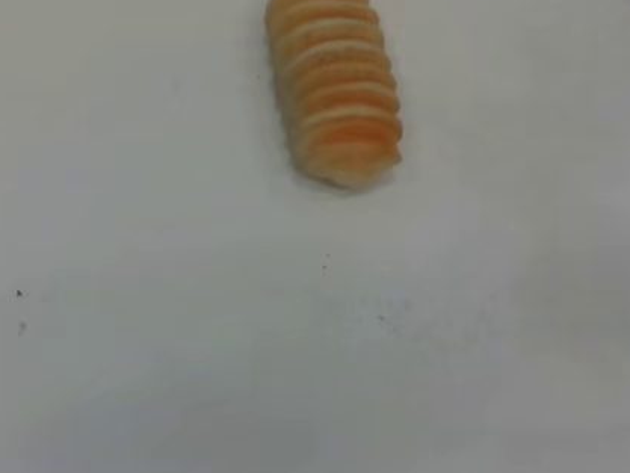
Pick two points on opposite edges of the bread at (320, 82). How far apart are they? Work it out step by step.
Physical span ≈ 6.3 cm
Endpoints: (278, 92), (390, 68)
Span in pixels = √((390 − 278)² + (92 − 68)²) = 115 px
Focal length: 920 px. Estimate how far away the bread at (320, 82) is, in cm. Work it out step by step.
Distance = focal length × physical span / span in pixels = 920 × 6.3 / 115 = 50.4 cm
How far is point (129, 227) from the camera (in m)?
0.512
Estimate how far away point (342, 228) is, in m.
0.505
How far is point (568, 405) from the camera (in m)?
0.456
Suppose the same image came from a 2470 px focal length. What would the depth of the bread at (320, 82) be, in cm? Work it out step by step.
Distance = focal length × physical span / span in pixels = 2470 × 6.3 / 115 = 135.3 cm
